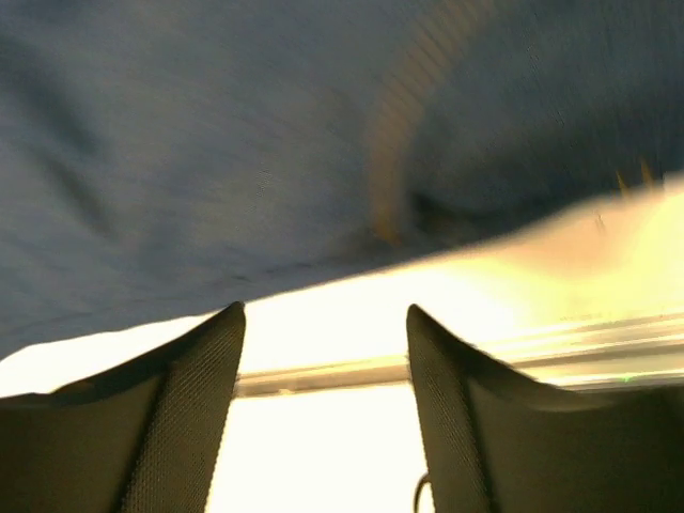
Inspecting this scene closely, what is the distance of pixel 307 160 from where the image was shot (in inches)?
6.97

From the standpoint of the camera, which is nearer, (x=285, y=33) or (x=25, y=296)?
(x=285, y=33)

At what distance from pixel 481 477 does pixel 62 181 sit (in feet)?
0.86

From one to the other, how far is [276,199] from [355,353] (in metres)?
0.11

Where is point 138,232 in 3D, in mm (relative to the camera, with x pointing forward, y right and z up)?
(247, -121, 18)

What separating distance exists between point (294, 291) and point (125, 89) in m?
0.13

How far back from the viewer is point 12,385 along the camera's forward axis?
0.56 metres

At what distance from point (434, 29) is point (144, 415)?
0.13m

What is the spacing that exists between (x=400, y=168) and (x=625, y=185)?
78 millimetres

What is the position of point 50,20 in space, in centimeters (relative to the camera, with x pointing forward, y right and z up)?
(16.9, -11.9, 9.9)

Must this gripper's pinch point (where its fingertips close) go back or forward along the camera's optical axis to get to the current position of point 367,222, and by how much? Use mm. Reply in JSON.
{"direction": "forward", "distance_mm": 39}

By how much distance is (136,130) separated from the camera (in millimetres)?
195

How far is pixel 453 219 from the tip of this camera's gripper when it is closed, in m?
0.07

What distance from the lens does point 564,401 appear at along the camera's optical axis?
2.48 inches

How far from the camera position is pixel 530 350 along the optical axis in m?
0.21

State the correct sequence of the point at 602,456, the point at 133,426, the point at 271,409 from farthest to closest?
the point at 271,409 > the point at 133,426 > the point at 602,456

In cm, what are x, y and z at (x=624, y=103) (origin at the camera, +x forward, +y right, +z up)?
(12.6, 8.6, 4.9)

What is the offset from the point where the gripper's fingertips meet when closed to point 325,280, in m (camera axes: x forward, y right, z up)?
(0.075, -0.003, 0.007)

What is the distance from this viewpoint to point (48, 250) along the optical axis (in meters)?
0.29

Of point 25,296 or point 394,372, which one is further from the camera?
point 25,296

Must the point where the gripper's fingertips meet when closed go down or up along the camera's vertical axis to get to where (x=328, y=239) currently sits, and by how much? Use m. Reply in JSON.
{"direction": "up", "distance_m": 0.028}

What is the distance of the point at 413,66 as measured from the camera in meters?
0.14

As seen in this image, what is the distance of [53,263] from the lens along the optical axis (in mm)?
302

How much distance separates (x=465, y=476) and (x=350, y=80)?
0.13 metres

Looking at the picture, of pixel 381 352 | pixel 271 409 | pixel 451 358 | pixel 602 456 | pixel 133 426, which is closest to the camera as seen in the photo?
pixel 602 456

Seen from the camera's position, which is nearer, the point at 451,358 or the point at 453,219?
the point at 451,358

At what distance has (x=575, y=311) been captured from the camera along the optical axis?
7.31 inches
